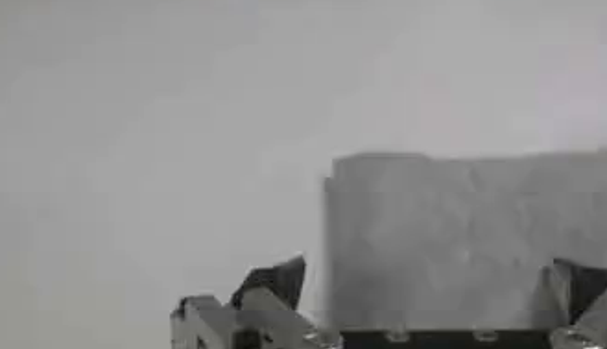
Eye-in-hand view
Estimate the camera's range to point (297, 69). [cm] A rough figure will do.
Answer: 40 cm
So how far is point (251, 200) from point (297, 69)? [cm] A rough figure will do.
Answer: 13 cm
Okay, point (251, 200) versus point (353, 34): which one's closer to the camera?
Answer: point (251, 200)
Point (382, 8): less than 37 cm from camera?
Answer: no
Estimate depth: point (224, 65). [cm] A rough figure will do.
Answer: 40 cm
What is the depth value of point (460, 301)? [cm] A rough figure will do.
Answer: 24 cm
